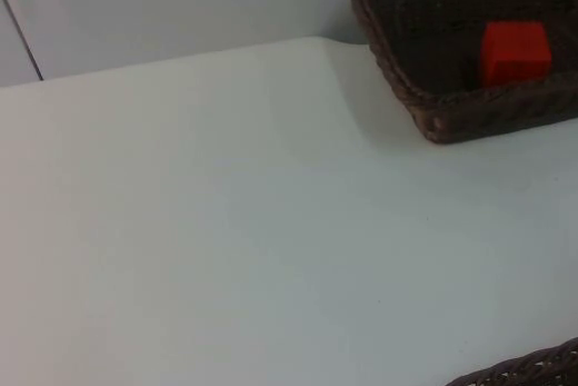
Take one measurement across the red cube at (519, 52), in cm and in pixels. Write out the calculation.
Real size ~ 5.8 cm
Endpoints: (480, 54), (549, 51)
Size in pixels = sqrt((549 - 480)**2 + (54 - 51)**2) = 69 px
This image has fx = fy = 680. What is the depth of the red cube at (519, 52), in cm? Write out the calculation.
Distance = focal length * real size / size in pixels = 680 * 5.8 / 69 = 57.2 cm
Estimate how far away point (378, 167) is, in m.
0.59
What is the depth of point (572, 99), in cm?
58.9
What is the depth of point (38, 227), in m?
0.55
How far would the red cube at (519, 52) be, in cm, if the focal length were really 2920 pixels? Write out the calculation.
Distance = focal length * real size / size in pixels = 2920 * 5.8 / 69 = 245.4 cm
